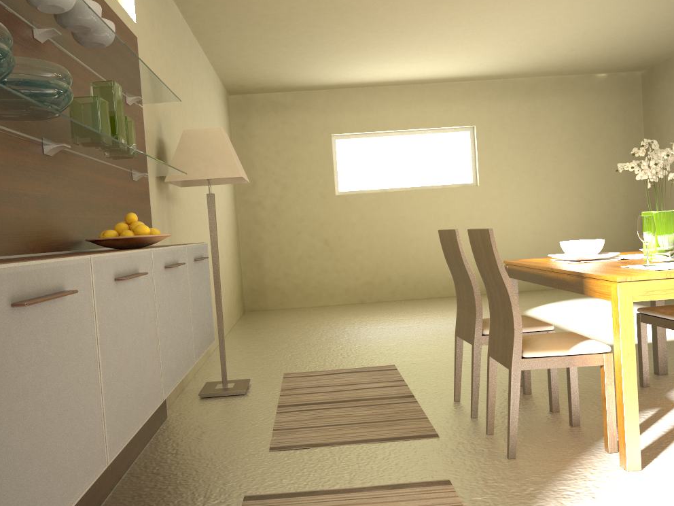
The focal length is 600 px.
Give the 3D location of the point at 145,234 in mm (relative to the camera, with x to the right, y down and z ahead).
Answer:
(-755, -71, 2367)

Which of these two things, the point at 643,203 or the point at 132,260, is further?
the point at 643,203

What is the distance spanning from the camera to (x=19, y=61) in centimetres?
150

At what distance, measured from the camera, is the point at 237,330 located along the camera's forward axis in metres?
6.78

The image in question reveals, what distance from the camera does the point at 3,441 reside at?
1090 millimetres

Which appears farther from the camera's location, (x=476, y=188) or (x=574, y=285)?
(x=476, y=188)

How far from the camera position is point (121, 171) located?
3033mm

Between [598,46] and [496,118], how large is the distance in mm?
1677

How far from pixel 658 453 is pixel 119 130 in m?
2.62

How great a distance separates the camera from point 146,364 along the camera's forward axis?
2.03 m

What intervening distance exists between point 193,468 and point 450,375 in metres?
2.02

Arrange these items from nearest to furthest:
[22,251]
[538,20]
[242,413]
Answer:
[22,251]
[242,413]
[538,20]

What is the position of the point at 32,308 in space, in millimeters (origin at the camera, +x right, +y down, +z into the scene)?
(-626, 114, 1236)

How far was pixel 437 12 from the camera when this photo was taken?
558 cm

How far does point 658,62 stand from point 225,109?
5.79 m

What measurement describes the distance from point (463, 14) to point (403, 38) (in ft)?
2.55

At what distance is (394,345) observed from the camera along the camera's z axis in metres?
5.33

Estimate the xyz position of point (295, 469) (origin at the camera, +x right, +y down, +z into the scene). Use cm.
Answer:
(-19, 97, 270)

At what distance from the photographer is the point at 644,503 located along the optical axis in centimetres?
217

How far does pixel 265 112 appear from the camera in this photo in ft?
27.2

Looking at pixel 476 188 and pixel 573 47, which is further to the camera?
pixel 476 188

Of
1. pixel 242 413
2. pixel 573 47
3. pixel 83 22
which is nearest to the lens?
pixel 83 22

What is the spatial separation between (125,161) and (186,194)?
2175mm
